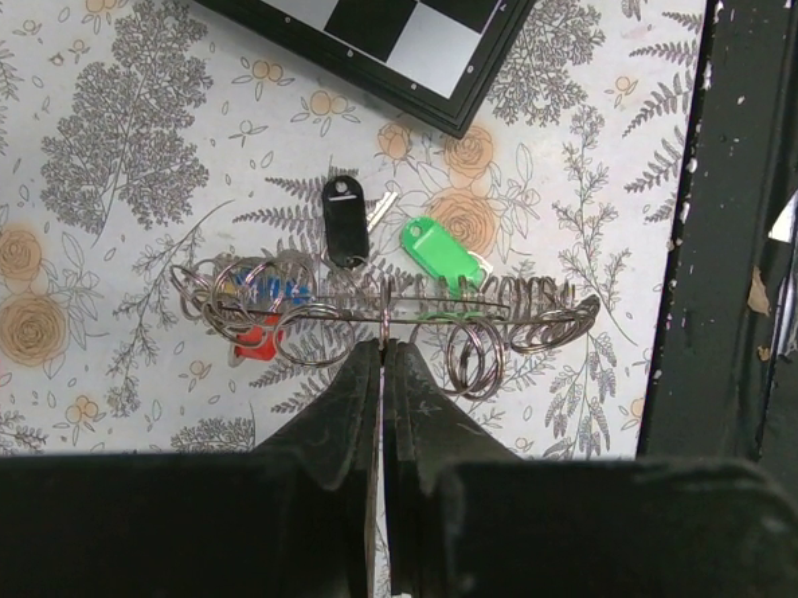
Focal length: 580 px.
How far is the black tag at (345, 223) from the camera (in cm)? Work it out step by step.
Real span: about 4.9 cm
Edges: (340, 176), (350, 268)
Apparent span = sqrt((350 - 340)^2 + (268 - 176)^2) = 93 px
Depth = focal length * real span / apparent span = 580 * 4.9 / 93 = 30.6 cm
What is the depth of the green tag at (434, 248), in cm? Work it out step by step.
Real span: about 4.6 cm
Edges: (407, 223), (470, 283)
Apparent span = sqrt((470 - 407)^2 + (283 - 223)^2) = 87 px
Depth = focal length * real span / apparent span = 580 * 4.6 / 87 = 30.7 cm
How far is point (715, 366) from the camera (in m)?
0.309
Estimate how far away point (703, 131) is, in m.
0.307
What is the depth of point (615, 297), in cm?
30.9
